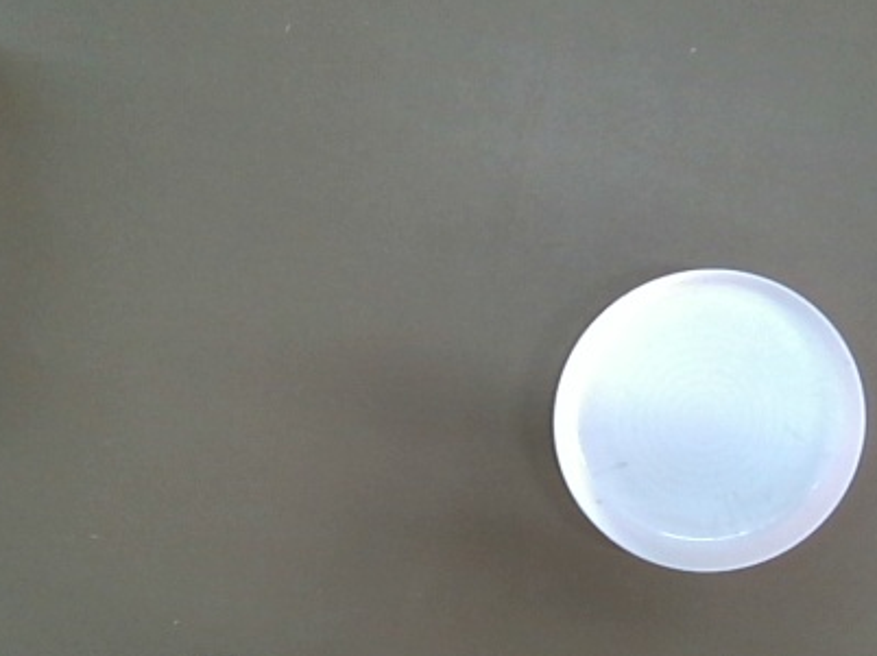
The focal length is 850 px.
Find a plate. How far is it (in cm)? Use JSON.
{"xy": [710, 417], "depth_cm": 52.2}
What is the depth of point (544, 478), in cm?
53.6
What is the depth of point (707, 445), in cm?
52.4
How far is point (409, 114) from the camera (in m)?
0.508
